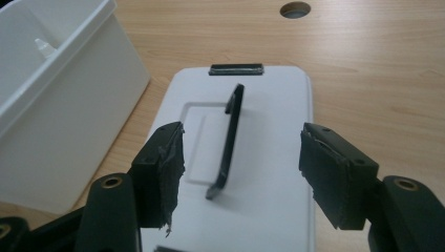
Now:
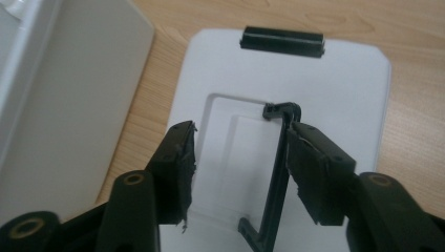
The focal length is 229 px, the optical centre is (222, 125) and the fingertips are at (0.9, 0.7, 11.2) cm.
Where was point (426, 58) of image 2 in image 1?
[333, 77]
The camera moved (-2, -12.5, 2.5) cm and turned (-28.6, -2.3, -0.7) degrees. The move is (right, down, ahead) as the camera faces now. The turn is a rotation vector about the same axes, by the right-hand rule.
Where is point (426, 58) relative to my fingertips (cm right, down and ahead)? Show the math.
In image 1: (333, 77)
Lens distortion: small
With the camera's turn undone = (333, 77) rotated by (28.6, 2.3, 0.7) degrees = (381, -72)
Parallax in y = -72 - 58 = -130 px
Pixels from centre = -72 - 125 = -197 px
Depth = (focal length × move down - pixels from centre × move ahead) / parallax = (229 × (-12.5) - (-197) × 2.5) / (-130) = (-2862.5 - (-492.5)) / (-130) = -2370 / (-130) = 18.2 cm
Right of the camera ≈ 16.4 cm
Down from the camera ≈ -5.4 cm
From the fingertips = (right, down, depth) - fingertips = (16.4, -5.4, 18.2) - (0.9, 0.7, 11.2) = (15.5, -6.1, 7.0) cm
Is that point where the fingertips would close? no
